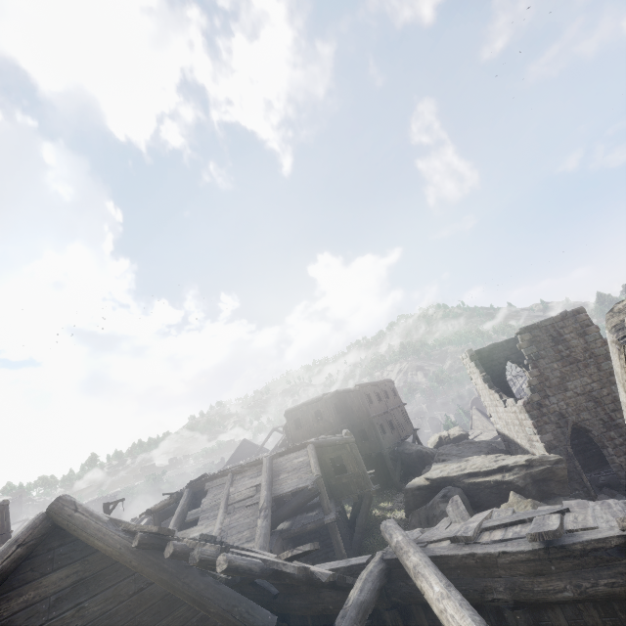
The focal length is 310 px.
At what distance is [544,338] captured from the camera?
61.7 feet

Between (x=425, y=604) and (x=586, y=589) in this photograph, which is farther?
(x=425, y=604)

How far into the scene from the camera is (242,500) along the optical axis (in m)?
14.8

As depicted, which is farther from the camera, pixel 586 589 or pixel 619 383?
pixel 586 589

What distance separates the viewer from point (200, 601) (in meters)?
5.43

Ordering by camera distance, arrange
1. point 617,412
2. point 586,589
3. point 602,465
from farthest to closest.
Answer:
point 602,465
point 617,412
point 586,589

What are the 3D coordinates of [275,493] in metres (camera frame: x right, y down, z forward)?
(-1.74, 8.32, 14.44)

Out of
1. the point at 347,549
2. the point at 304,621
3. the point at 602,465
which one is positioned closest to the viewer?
the point at 304,621

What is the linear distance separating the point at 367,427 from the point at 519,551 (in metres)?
22.0

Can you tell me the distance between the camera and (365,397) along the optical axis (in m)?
27.9

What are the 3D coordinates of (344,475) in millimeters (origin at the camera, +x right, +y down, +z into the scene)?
(1695, 8683, 16688)

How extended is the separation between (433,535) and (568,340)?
17278 millimetres

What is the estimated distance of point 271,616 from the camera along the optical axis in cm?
549

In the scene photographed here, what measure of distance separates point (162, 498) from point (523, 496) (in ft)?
294

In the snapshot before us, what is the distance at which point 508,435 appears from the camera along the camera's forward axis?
2127 centimetres

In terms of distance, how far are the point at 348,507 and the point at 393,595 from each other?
20.4 metres

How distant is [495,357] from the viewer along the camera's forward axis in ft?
79.0

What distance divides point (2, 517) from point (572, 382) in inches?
1907

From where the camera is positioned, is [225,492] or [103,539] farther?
[225,492]

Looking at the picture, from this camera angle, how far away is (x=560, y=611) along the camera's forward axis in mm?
5133

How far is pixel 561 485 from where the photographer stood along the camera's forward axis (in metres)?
15.4

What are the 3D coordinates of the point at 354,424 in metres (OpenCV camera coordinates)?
(3.65, 9.74, 27.47)

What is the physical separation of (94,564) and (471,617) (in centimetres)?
694
